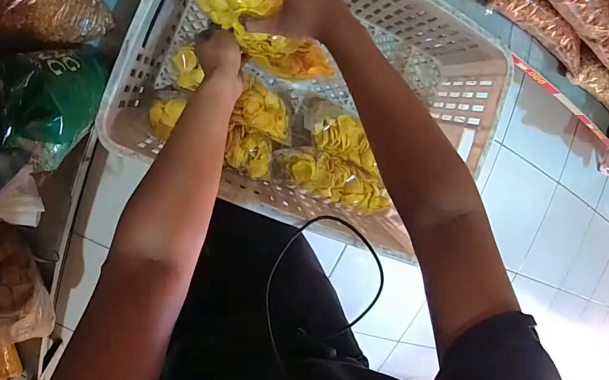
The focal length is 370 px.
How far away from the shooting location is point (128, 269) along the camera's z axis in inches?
11.35

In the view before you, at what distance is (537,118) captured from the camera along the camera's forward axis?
0.86m

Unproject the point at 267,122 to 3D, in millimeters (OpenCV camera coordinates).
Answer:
(-61, -111, 608)

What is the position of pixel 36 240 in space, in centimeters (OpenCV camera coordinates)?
(-46.4, 10.4, 53.1)

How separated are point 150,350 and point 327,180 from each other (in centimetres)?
45.6

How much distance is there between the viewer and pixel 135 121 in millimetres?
569

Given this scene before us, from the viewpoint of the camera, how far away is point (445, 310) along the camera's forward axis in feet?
0.94

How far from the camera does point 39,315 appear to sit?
1.717 ft

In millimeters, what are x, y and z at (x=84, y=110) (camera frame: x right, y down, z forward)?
(-289, -102, 423)

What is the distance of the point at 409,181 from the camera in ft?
1.16

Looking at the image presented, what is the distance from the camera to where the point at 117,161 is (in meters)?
0.71

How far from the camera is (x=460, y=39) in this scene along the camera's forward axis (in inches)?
23.39

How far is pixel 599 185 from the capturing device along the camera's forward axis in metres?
0.96
